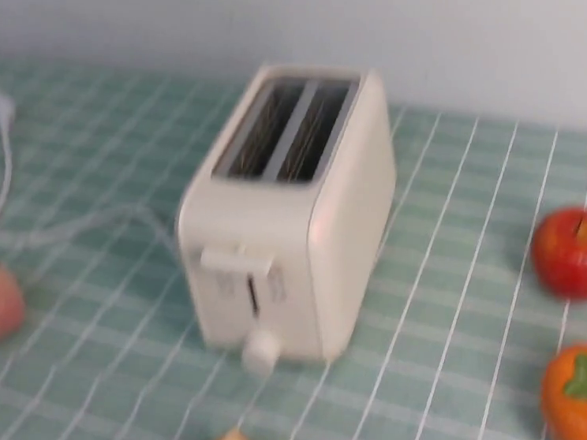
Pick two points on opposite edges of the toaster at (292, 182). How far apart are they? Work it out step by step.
True span ≈ 27.2 cm
Endpoints: (242, 360), (325, 67)
Span in the image = √((325 − 242)² + (360 − 67)²) = 305 px
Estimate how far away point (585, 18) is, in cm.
76.1
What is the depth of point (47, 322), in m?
0.727
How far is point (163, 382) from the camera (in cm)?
65.6
